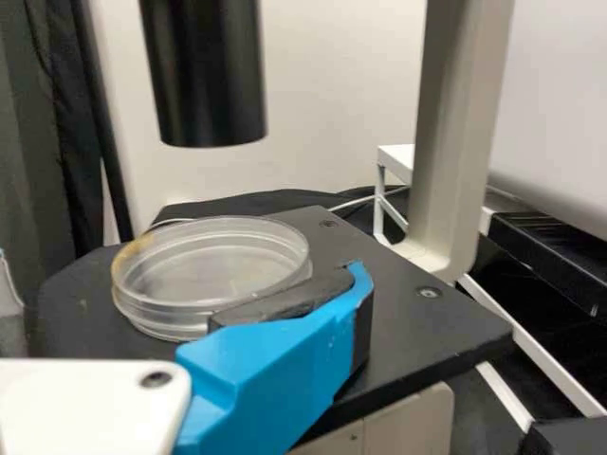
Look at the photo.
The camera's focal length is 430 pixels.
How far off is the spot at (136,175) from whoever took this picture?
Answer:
Approx. 37.2 inches.
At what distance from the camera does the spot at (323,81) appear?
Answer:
Approx. 36.9 inches.
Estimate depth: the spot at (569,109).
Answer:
Approx. 11.0 inches.
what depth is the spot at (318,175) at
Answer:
Approx. 40.0 inches.
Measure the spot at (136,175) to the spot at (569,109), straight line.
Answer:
Approx. 33.7 inches.
